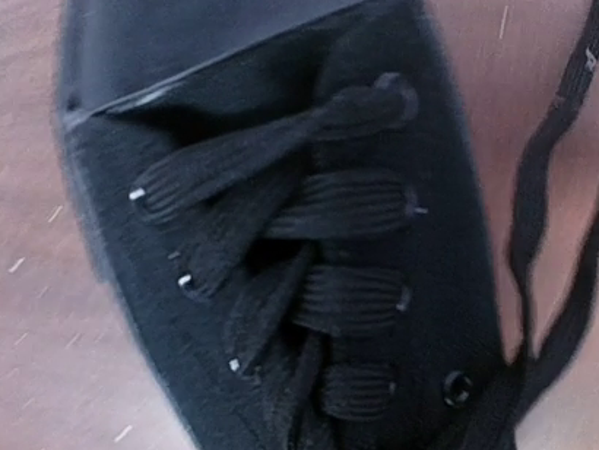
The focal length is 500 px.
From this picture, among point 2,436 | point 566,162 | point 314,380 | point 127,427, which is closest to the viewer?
point 314,380

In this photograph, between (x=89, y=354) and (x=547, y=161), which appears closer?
(x=547, y=161)

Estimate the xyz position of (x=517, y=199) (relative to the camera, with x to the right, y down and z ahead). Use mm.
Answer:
(82, -11, 174)

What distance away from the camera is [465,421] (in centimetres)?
8.0

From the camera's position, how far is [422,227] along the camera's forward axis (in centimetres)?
8.3

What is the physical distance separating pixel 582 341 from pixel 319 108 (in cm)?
15.2

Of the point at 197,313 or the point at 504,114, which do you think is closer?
the point at 197,313

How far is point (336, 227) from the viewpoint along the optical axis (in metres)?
0.08

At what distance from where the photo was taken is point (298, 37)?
8.2 centimetres

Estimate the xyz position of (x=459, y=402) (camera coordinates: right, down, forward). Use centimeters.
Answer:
(2.8, 3.2, 8.1)

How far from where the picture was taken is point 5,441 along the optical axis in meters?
0.29

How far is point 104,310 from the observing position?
0.798ft

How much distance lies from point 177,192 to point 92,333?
202 millimetres

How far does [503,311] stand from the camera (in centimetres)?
17.8

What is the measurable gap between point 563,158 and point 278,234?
0.14 m

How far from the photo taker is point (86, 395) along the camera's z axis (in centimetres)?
25.4

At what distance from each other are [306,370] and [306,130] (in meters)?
0.04

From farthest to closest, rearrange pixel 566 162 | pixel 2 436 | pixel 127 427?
1. pixel 2 436
2. pixel 127 427
3. pixel 566 162

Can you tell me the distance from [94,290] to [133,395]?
0.193ft

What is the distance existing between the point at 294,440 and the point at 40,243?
235mm

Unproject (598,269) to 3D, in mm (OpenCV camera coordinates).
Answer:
(114, 15, 165)

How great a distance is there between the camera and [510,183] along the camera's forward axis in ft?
0.57

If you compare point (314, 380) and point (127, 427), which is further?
point (127, 427)
